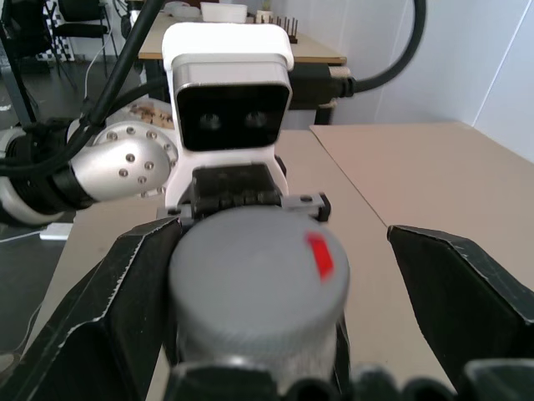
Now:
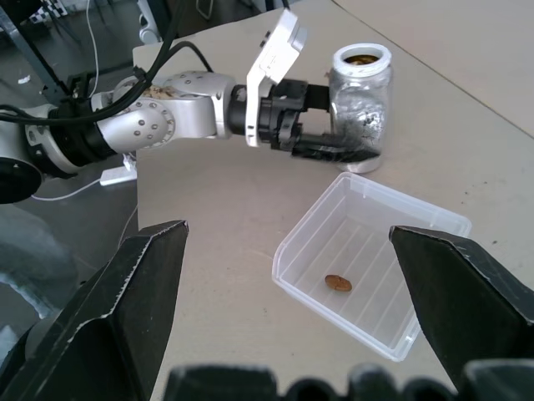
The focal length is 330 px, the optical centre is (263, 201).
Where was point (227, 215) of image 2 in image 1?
out of view
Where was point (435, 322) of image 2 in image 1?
on the gripper
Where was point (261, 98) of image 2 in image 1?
moved
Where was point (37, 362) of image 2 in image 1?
on the gripper
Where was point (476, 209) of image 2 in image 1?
out of view
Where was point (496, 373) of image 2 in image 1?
on the gripper
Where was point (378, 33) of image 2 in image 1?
[353, 194]
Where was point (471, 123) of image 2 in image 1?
hidden
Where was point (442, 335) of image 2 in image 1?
on the gripper
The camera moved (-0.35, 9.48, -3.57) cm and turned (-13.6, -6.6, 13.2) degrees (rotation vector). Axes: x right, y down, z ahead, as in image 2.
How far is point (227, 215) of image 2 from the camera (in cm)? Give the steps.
Same point in image 1: out of view, so can't triangulate
Depth by eye ~ 31.7 cm
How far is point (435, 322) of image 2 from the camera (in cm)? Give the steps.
Same point in image 1: it moves with the camera, so can't triangulate
Depth by eye ~ 8.1 cm
